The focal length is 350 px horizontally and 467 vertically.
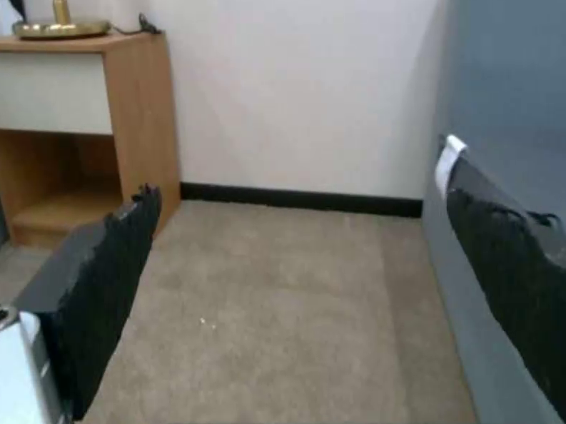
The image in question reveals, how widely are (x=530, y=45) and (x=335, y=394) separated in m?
0.74

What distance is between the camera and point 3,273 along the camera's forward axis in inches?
36.05

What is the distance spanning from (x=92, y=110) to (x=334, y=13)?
2.259 ft

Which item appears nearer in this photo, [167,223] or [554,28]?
[554,28]

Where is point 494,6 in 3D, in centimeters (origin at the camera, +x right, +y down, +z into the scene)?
(49.9, -36.4, 81.5)

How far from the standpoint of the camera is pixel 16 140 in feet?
3.24

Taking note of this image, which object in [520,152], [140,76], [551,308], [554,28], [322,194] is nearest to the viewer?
[551,308]

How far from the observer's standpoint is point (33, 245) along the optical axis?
3.324 feet

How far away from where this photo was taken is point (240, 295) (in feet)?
2.85

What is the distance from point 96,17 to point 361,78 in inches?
34.38

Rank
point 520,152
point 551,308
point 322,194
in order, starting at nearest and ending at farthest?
point 551,308, point 520,152, point 322,194

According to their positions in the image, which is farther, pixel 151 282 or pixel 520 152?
pixel 151 282

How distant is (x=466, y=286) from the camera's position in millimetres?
640

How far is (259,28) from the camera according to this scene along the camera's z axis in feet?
3.44

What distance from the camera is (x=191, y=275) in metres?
0.92

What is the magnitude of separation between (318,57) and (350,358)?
66.6 cm

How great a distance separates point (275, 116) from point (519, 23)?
667 mm

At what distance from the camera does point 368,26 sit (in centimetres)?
99.9

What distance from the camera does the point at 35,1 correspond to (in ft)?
3.64

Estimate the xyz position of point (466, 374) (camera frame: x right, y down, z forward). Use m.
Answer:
(0.340, 0.226, 0.652)

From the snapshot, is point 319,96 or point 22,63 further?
point 319,96

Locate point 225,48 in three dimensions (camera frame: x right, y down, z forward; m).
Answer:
(-0.183, -0.389, 1.082)

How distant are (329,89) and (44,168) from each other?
0.93 m
